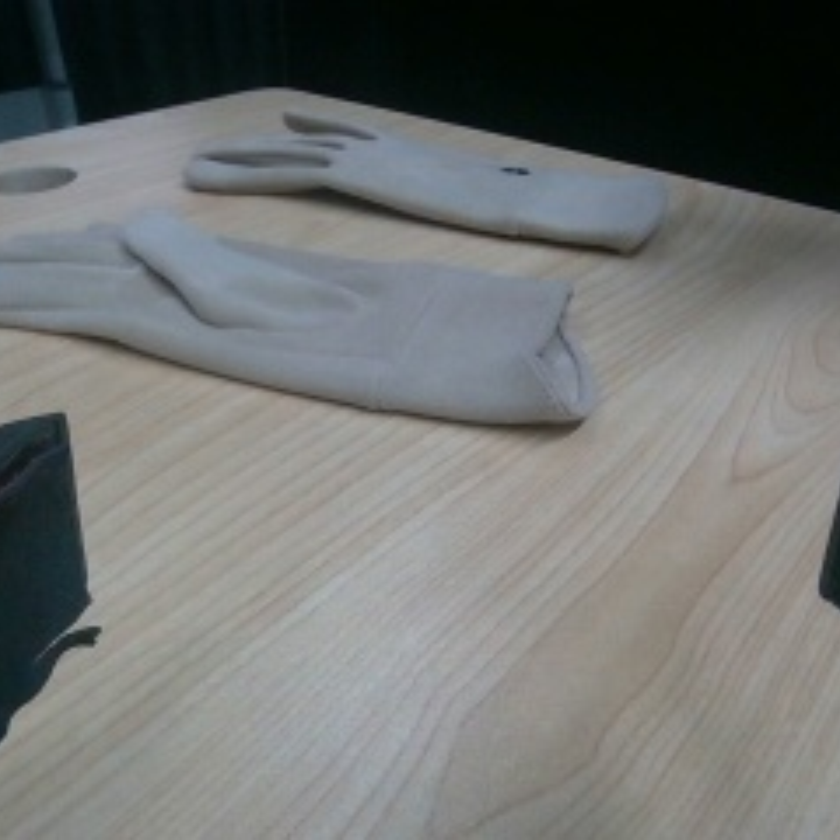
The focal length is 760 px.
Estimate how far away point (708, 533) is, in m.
0.19
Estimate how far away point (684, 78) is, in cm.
49.1
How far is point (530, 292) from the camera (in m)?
0.29
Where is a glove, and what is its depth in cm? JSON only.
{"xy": [456, 187], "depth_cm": 36.2}
